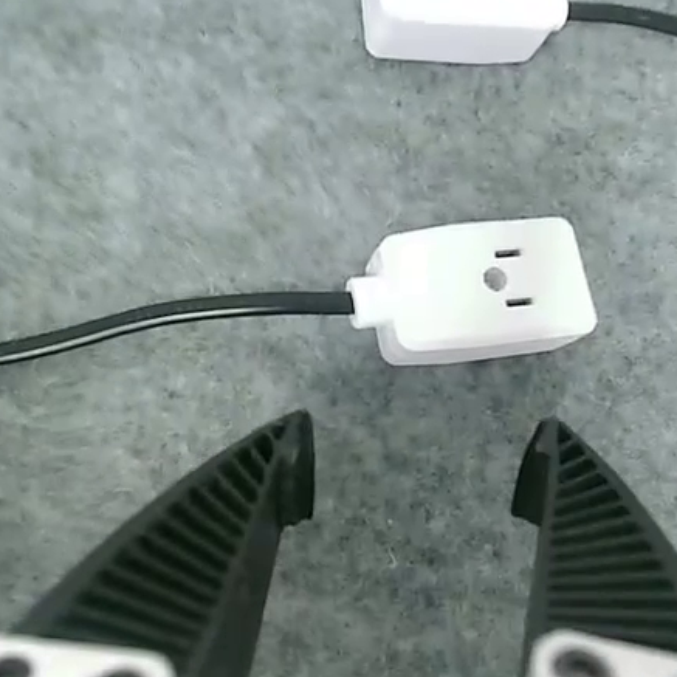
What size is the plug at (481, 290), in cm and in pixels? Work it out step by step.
Physical size ≈ 5.6 cm
Edges: (355, 306), (584, 277)
Size in the image = √((584 − 355)² + (306 − 277)²) = 231 px
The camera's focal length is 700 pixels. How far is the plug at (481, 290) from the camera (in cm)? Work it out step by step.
Distance = focal length × physical size ÷ size in the image = 700 × 5.6 ÷ 231 = 17.0 cm
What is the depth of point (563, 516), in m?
0.10
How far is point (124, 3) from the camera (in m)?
0.18
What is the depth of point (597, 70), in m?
0.21
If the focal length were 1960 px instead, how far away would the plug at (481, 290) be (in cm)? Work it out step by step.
Distance = focal length × physical size ÷ size in the image = 1960 × 5.6 ÷ 231 = 47.5 cm
